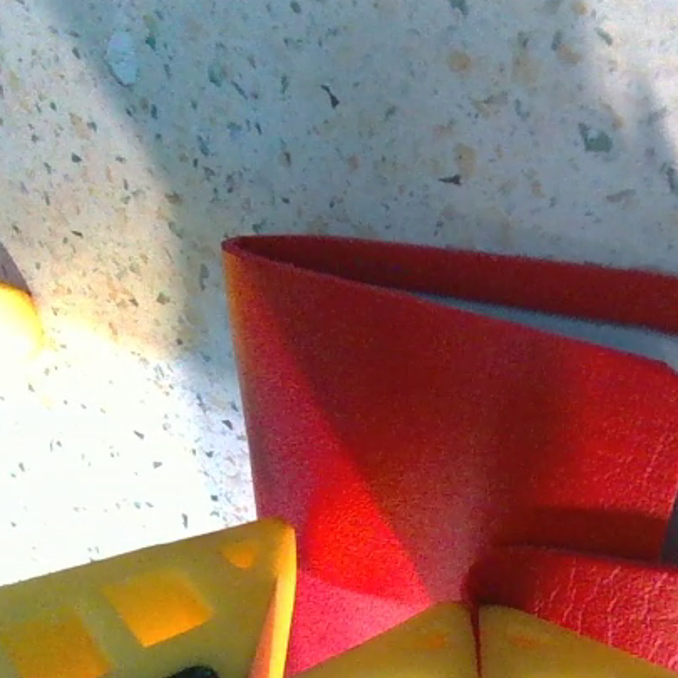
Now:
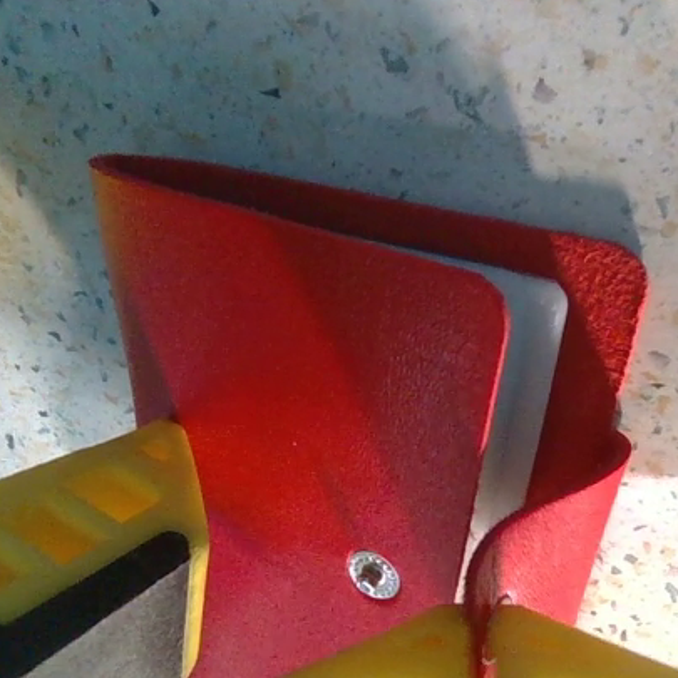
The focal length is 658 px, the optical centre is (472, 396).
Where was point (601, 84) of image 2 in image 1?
out of view
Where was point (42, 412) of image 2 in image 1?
[214, 496]
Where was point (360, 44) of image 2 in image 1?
[555, 121]
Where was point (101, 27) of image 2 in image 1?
[282, 123]
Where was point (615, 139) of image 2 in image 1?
out of view
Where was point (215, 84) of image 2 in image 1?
[391, 173]
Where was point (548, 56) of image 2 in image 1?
out of view
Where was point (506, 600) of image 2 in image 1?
moved
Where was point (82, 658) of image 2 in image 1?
out of view
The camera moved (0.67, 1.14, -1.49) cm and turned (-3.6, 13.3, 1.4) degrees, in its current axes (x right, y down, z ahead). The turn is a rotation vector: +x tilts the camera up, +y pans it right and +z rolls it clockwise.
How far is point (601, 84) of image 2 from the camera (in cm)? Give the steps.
In image 1: out of view, so can't triangulate
Depth by eye: about 8.5 cm
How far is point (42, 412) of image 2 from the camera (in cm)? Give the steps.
In image 1: (214, 496)
Lens distortion: small
Without the rotation = (214, 496) rotated by (3.6, -13.3, -1.4) degrees = (22, 473)
Disparity in y = 473 - 412 = 61 px
Pixels from centre = 473 - 396 = 77 px
Depth = (focal length * move down - pixels from centre * move ahead) / disparity = (658 * 1.14 - 77 * (-1.49)) / 61 = (750.12 - (-114.73)) / 61 = 864.85 / 61 = 14.2 cm
